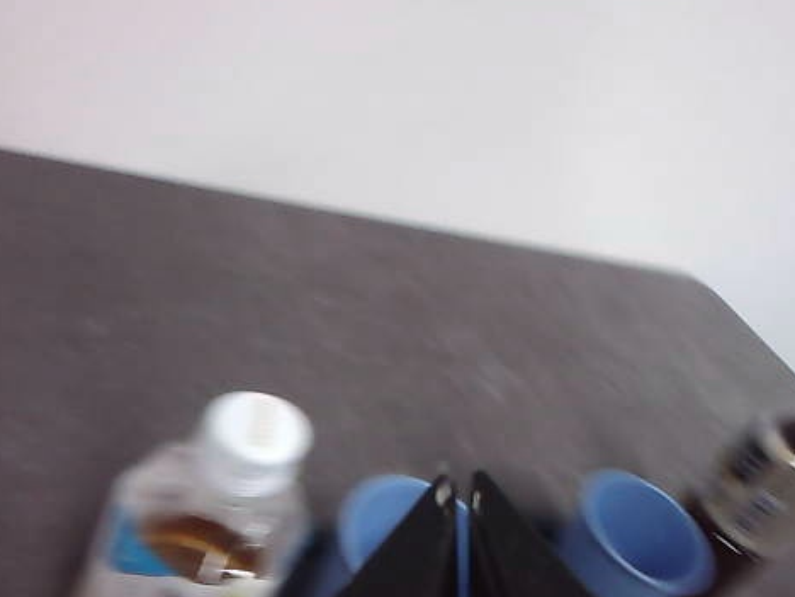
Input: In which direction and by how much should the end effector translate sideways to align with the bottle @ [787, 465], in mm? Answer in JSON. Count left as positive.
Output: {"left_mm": -204}
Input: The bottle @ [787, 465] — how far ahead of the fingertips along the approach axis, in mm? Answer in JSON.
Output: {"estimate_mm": 320}
